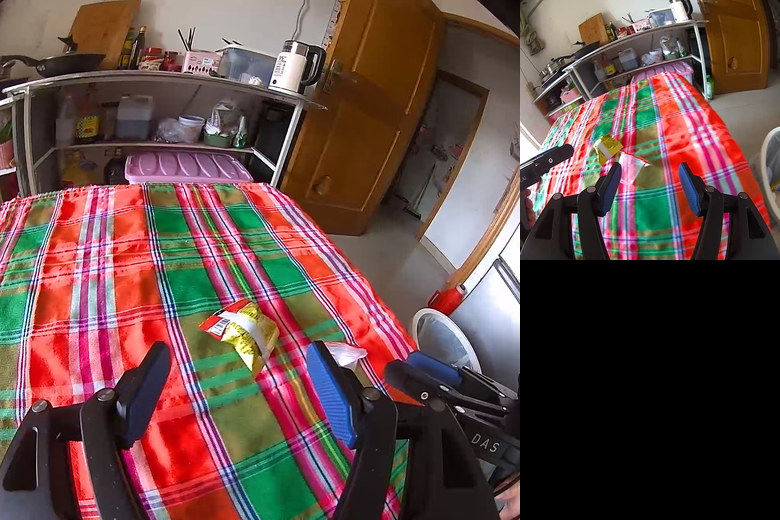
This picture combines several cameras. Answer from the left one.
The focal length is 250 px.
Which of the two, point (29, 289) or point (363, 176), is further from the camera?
point (363, 176)

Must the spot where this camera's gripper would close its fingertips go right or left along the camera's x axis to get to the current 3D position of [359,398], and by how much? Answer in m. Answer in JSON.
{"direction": "right", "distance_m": 0.046}

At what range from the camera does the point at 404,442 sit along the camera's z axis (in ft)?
0.49

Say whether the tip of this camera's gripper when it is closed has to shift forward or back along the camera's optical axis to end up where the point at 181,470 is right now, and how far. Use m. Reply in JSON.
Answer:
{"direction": "back", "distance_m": 0.022}

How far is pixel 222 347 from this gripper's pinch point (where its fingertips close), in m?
0.07

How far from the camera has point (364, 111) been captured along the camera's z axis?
3.385 feet

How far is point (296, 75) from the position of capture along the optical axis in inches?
27.87

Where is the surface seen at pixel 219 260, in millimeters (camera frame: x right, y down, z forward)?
(-45, 0, 270)

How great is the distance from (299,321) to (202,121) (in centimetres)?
111.5

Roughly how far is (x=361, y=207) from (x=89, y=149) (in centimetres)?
162.1

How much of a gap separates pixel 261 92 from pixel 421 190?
3442 millimetres

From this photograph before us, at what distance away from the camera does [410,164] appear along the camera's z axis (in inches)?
106.72

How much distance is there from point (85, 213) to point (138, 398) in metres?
0.29

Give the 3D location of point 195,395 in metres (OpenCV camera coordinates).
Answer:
(-0.044, 0.095, 0.149)

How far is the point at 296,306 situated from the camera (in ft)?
0.82

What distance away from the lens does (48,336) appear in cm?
13.4

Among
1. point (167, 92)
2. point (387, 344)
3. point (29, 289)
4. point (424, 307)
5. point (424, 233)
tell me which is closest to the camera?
point (29, 289)

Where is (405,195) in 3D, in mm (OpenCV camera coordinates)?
(2124, -966, 3049)

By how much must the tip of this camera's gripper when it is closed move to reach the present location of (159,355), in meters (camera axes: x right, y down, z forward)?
(-0.032, -0.005, -0.035)

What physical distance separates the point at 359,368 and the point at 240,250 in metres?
0.18

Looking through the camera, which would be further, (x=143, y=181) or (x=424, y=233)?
(x=424, y=233)

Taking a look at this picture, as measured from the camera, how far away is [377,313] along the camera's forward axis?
0.914 feet

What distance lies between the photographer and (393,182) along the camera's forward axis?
2.68m

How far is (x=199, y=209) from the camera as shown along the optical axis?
13.42 inches

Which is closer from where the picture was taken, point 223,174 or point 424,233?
point 223,174

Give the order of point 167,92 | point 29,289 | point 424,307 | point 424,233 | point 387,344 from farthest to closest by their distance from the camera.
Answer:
point 424,233, point 424,307, point 167,92, point 387,344, point 29,289

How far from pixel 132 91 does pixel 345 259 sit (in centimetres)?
116.1
